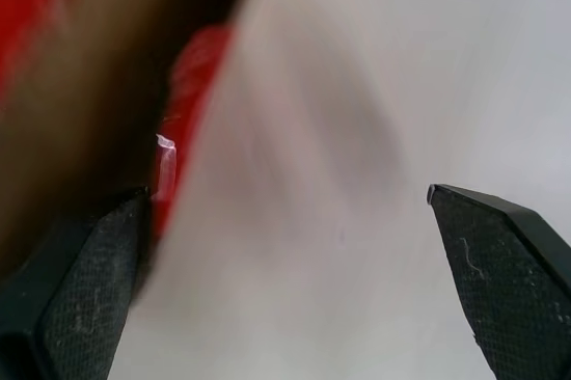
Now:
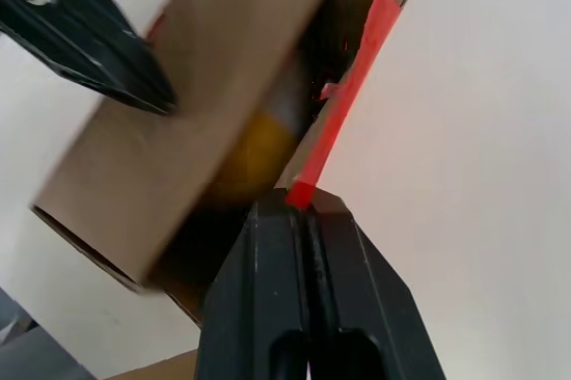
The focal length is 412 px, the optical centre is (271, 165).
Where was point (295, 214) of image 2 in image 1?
on the gripper
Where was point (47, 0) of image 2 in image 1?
out of view
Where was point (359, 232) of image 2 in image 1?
on the gripper
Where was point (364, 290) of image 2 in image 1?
on the gripper
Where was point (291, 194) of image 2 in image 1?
on the gripper
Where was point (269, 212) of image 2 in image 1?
on the gripper
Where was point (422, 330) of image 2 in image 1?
on the gripper
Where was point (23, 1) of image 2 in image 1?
out of view
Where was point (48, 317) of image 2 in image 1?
out of view
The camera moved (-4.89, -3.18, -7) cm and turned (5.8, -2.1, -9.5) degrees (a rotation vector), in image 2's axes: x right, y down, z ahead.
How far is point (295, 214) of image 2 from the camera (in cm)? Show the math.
In image 1: it moves with the camera, so can't triangulate
Estimated depth ≈ 7.6 cm
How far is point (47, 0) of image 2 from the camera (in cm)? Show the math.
In image 1: out of view, so can't triangulate
Estimated depth ≈ 13.0 cm
